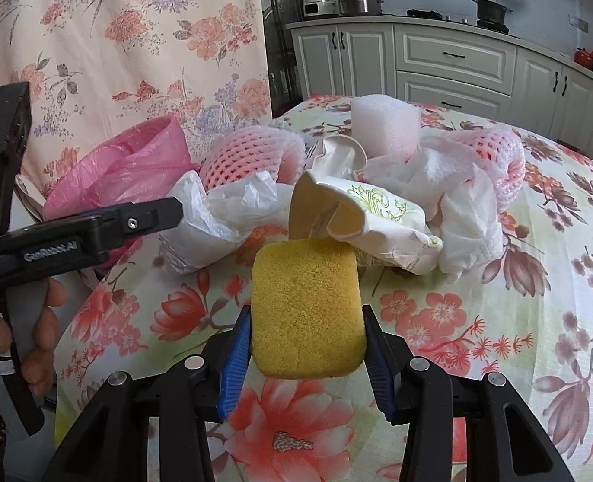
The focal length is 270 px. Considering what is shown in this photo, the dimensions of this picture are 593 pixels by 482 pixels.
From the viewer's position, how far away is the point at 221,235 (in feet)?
0.619

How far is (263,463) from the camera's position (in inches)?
4.32

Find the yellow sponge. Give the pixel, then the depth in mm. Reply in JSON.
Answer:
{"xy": [307, 308], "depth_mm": 109}

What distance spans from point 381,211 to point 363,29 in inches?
68.98

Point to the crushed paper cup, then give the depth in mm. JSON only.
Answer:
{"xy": [365, 216], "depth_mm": 109}

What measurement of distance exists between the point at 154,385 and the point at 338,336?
0.071 meters

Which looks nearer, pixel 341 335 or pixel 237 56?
pixel 341 335

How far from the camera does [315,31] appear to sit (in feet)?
4.619

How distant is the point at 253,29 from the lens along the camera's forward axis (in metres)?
0.531

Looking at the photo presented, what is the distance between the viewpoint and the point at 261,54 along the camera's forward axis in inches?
23.17

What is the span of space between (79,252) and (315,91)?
2.062 metres

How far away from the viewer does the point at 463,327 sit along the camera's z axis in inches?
5.49

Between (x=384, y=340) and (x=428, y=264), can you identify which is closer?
(x=384, y=340)

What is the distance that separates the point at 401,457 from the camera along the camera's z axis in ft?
0.323

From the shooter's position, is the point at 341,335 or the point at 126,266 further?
the point at 126,266

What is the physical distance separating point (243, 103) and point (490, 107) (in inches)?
55.52

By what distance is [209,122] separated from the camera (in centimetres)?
56.7

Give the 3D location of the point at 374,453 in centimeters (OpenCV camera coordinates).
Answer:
(4.0, 11.3, 10.4)

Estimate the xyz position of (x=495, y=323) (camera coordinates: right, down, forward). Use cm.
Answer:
(13.1, 5.4, 13.3)
